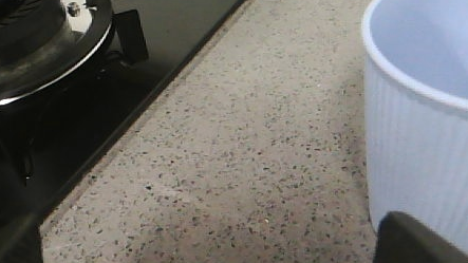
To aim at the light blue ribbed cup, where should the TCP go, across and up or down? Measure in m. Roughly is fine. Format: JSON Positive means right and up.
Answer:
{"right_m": 0.10, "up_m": 0.02}
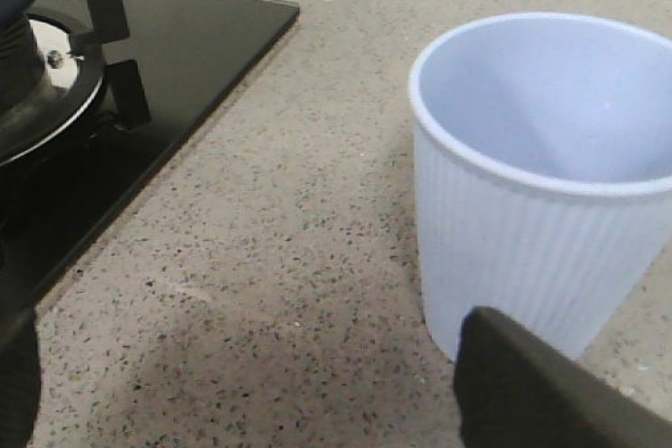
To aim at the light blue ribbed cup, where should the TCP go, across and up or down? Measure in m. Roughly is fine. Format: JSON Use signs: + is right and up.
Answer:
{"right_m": 0.09, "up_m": 0.02}
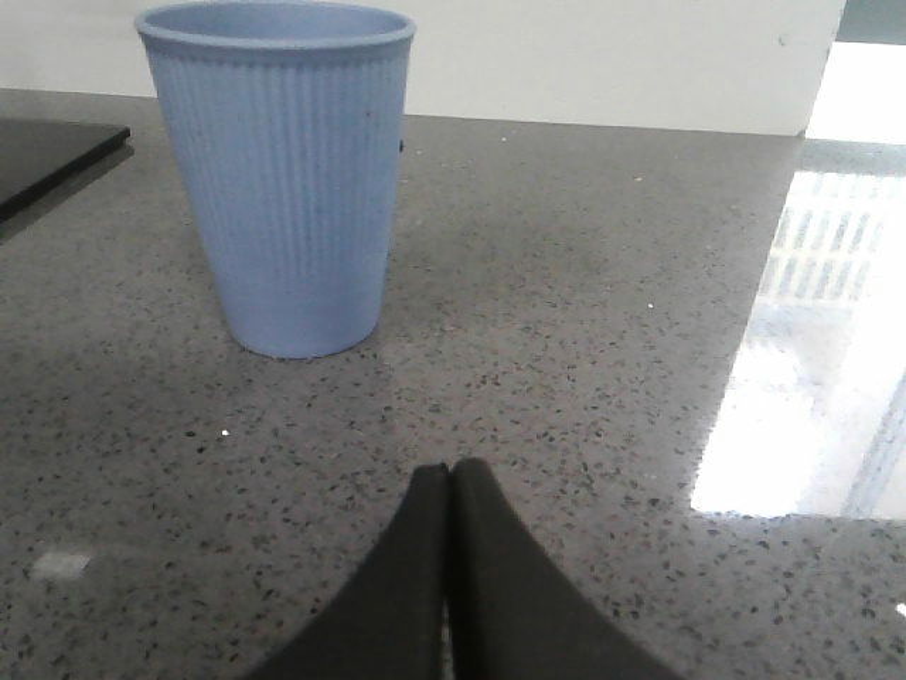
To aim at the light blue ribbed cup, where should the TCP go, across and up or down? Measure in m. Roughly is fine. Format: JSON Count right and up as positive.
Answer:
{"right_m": -0.05, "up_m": 0.06}
